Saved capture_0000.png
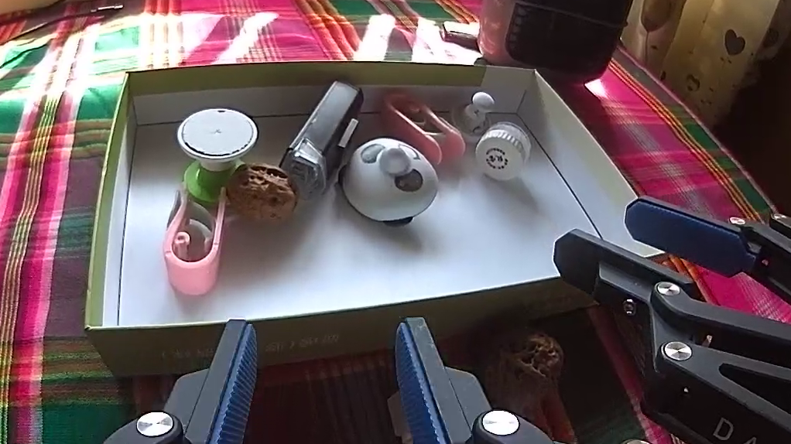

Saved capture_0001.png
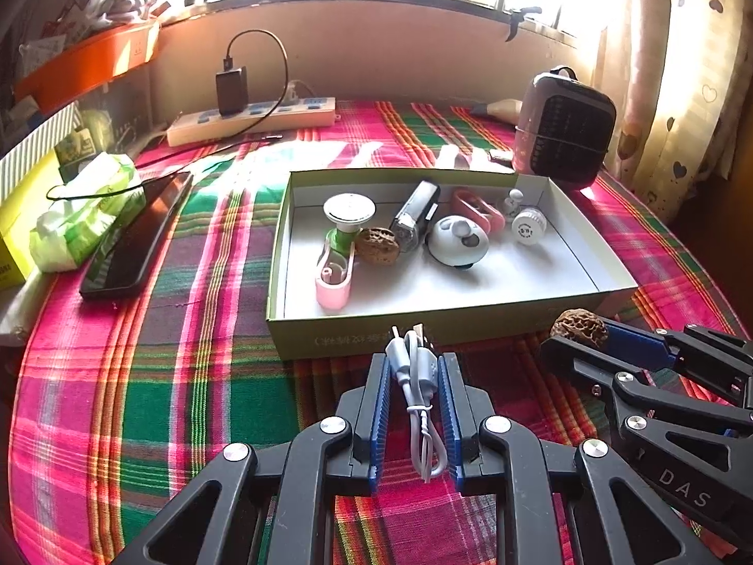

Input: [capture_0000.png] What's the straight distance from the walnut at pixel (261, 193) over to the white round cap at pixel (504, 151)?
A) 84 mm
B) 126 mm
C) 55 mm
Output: B)
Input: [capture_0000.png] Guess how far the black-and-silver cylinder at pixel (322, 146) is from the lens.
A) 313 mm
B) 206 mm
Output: B)
